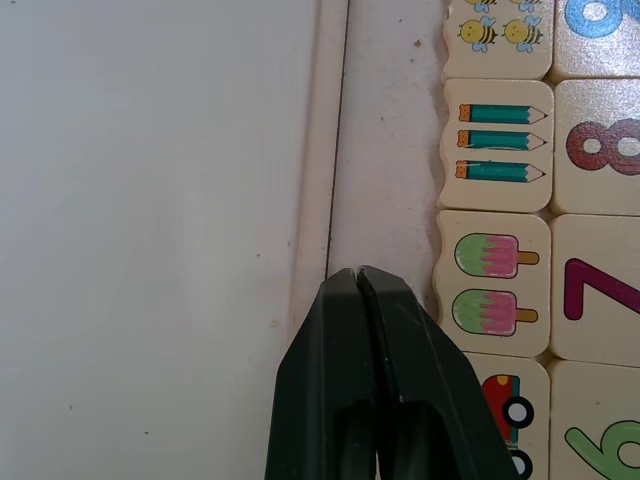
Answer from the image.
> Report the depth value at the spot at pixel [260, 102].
11.7 cm.
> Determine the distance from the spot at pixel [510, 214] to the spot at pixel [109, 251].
11.3 cm.
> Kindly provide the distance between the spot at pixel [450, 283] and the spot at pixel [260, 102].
7.4 cm.
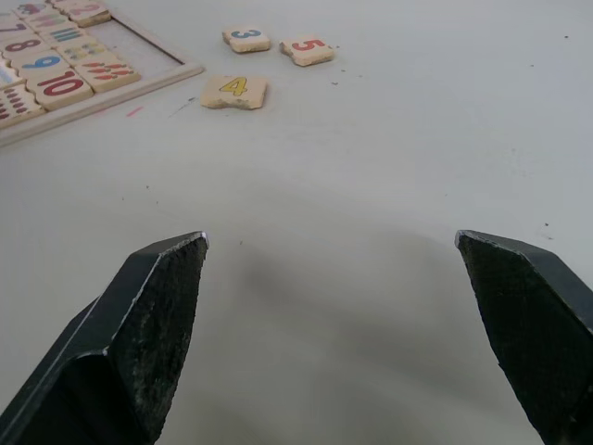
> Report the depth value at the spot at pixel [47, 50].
24.1 cm.
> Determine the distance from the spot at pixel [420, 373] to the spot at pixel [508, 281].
3.5 cm.
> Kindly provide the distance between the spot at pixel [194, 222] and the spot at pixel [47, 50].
19.7 cm.
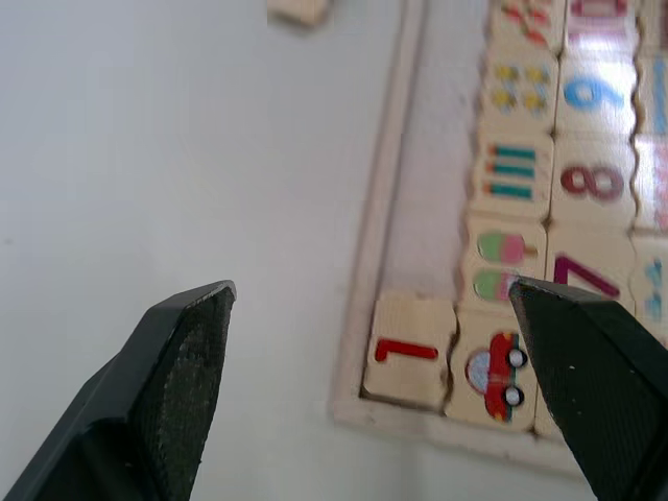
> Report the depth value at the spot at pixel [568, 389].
7.8 cm.
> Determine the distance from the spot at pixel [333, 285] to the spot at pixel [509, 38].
12.5 cm.
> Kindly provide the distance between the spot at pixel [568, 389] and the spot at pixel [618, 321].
1.7 cm.
